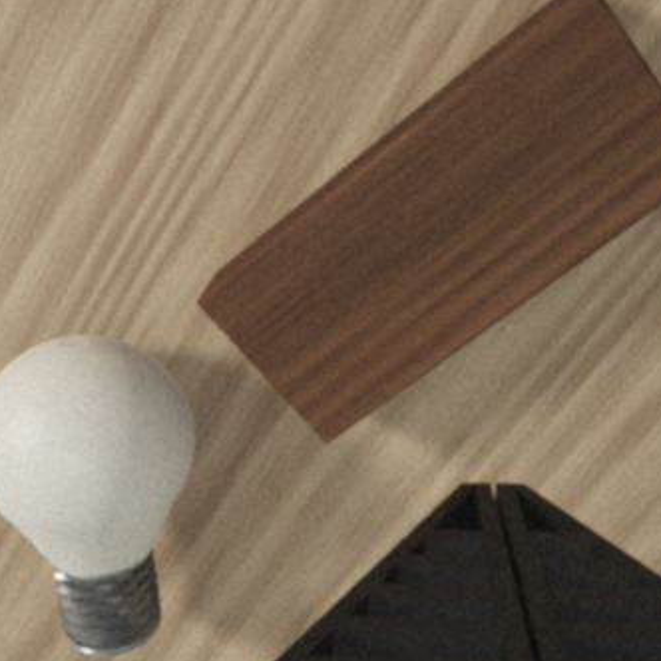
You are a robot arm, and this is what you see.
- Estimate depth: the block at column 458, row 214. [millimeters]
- approx. 204 mm
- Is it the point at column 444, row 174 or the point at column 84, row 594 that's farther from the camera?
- the point at column 84, row 594
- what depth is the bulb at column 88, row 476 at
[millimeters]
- approx. 207 mm
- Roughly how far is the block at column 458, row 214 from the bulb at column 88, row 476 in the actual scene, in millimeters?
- approx. 100 mm
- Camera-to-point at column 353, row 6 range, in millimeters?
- approx. 216 mm
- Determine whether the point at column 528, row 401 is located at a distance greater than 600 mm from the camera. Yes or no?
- no
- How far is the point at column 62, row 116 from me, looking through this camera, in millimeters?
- approx. 230 mm
